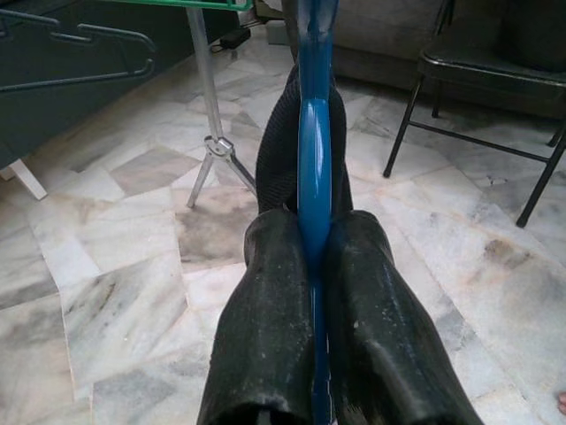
What depth does the camera see the point at [65, 221] at? Answer: I'd say 46.3 inches.
Farther one, the blue bar at [314, 160] or the point at [448, 272]? Answer: The point at [448, 272] is the farther one.
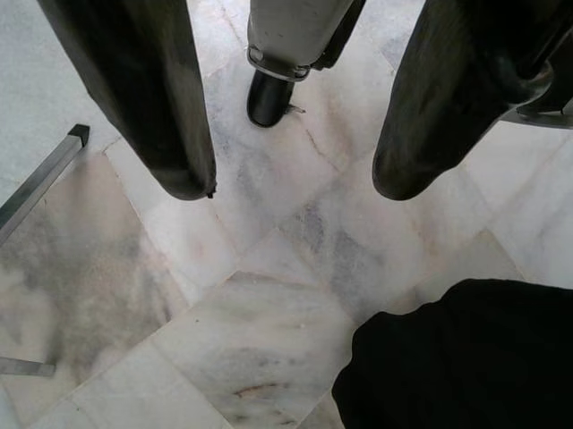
What depth does the camera see the point at [87, 267] at? Answer: I'd say 24.5 inches.
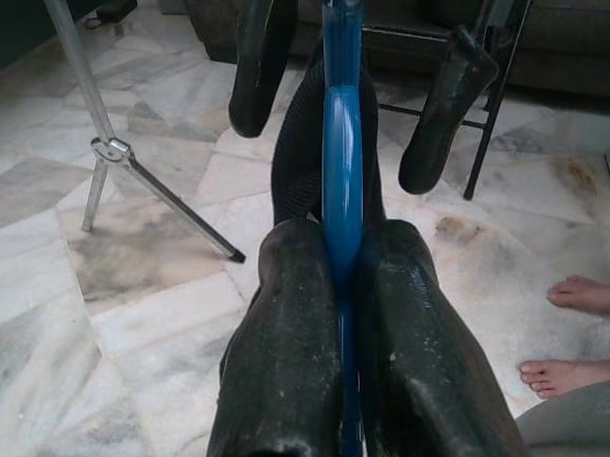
What depth does the camera see the point at [599, 173] at? Answer: I'd say 46.6 inches.
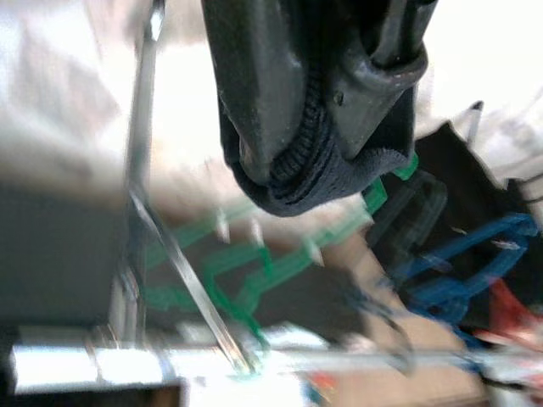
What depth does the camera see the point at [470, 229] at? Answer: I'd say 35.1 inches.
